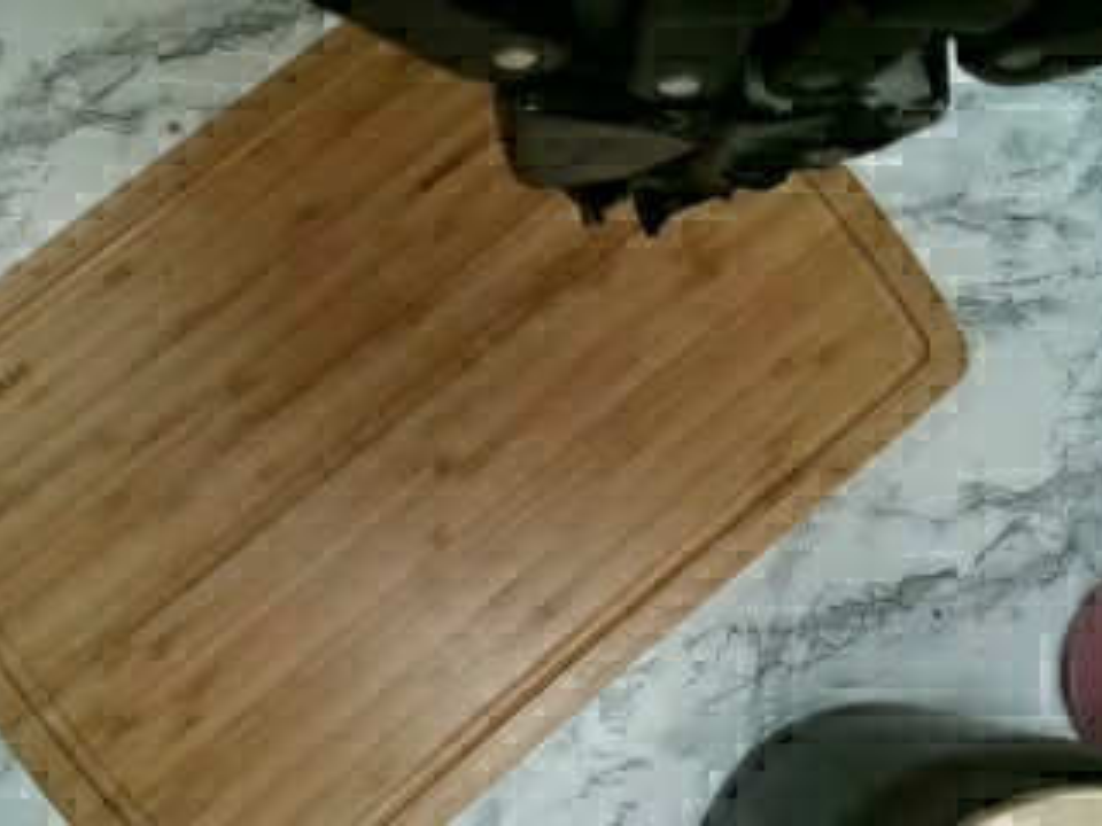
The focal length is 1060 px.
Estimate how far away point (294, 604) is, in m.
0.44
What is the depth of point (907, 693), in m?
0.44
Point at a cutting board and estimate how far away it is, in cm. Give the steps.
Position in the image: (380, 466)
Edges: (190, 139), (601, 687)
Size in pixels = √((601 - 190)² + (687 - 139)²) = 685 px
True size ≈ 29.8 cm
Depth = focal length × true size / size in pixels = 1060 × 29.8 / 685 = 46.1 cm
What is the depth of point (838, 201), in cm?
46.4
